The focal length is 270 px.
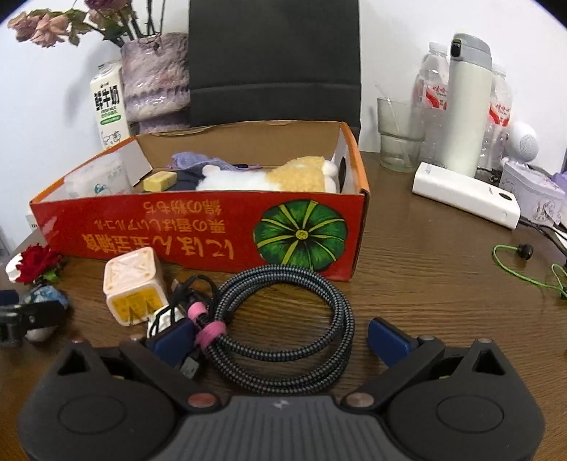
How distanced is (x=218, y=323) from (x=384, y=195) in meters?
0.262

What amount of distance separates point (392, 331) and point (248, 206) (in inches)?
4.18

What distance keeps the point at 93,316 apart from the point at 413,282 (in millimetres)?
253

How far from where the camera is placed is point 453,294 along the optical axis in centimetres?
17.5

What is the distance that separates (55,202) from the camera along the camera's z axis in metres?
0.181

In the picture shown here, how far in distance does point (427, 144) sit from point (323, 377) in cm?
38.2

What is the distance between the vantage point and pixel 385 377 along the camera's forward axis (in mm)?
62

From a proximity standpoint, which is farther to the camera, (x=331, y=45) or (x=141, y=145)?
(x=141, y=145)

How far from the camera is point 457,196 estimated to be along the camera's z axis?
279 mm

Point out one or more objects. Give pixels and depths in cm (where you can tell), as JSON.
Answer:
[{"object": "coiled braided cable", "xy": [281, 329]}, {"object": "plush toy", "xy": [281, 175], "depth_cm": 20.8}]

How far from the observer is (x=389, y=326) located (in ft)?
0.377

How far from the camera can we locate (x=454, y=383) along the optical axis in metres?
0.051

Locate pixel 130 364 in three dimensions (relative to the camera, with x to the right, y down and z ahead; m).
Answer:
(-0.049, 0.041, 0.067)

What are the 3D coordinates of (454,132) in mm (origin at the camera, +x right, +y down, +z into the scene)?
(238, -144, 306)

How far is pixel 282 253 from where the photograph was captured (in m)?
0.180

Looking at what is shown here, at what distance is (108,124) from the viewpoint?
419mm

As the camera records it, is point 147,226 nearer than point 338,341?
No
